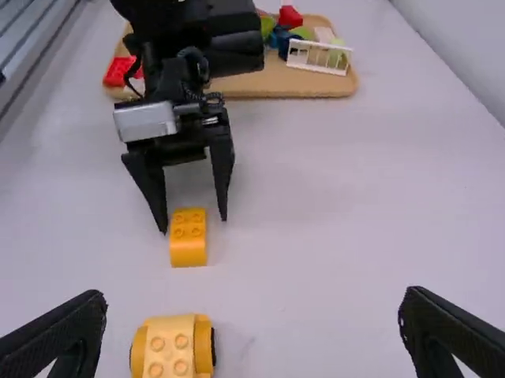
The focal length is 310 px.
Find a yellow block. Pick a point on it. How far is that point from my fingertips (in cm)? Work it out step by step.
Where the fingertips would meet: pixel (255, 305), depth ~ 9.5 cm
Yellow block: pixel (188, 228), depth ~ 28.5 cm
Forward = object depth - fingertip depth = 28.5 - 9.5 = 19.0 cm
Right of the fingertips ~ -6.1 cm
Down from the fingertips ~ -0.2 cm
Straight-line distance = sqrt(forward**2 + right**2 + down**2) = sqrt(19.0**2 + (-6.1)**2 + (-0.2)**2) = 20.0 cm
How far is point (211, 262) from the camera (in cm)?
28.7
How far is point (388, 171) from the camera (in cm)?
36.7
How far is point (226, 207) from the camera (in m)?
0.295
